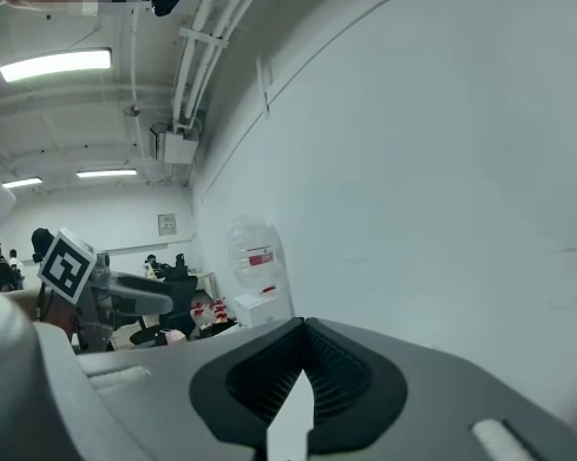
### what is distance of the spot at (321,134) to the camera
About 74.9 centimetres

### What depth would a depth sensor at the camera report for the spot at (404,295)?
About 50.7 centimetres

### How far back from the lens is the spot at (214,93)?
About 217.3 centimetres

### I need to know which of the spot at (424,179) and the spot at (319,96) is farther from the camera.
The spot at (319,96)

